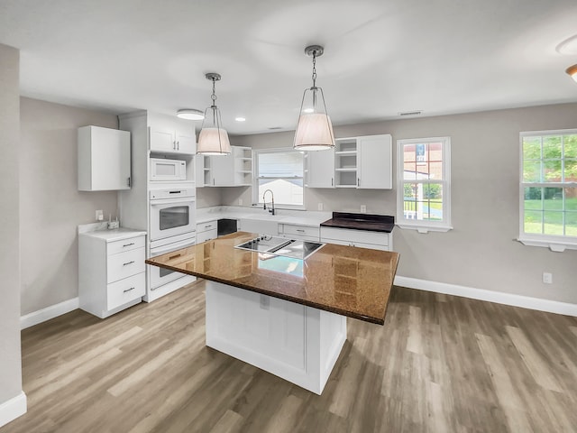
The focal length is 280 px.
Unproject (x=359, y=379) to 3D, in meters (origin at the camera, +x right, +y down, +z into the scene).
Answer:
(0.56, 1.28, 2.21)

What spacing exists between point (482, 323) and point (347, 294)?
2.45 metres

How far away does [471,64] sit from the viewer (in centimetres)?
215

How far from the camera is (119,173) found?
3473 millimetres

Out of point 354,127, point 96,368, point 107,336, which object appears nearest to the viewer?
point 96,368

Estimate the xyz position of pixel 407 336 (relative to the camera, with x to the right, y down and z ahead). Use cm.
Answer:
(121, 122, 283)

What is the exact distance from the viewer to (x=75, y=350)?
2586 mm

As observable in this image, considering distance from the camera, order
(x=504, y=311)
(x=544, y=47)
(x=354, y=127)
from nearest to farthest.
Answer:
(x=544, y=47)
(x=504, y=311)
(x=354, y=127)

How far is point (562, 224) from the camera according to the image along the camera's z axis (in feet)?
10.9

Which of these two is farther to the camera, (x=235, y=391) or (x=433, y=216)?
(x=433, y=216)

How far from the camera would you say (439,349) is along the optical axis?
262 cm

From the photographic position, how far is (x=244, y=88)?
2.71m

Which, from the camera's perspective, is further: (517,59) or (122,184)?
(122,184)

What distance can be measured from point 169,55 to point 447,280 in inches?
161

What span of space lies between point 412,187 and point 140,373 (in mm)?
3857

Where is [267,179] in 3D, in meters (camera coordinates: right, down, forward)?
(-0.39, -0.69, 5.19)

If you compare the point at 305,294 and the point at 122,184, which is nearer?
the point at 305,294

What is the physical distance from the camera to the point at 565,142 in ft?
10.7

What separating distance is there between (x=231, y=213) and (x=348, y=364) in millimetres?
3652

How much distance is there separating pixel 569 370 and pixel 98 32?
4.23 m

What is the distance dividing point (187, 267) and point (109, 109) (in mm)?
2588

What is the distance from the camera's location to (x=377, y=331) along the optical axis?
292cm

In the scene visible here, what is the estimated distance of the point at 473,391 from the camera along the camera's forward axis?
6.83 ft
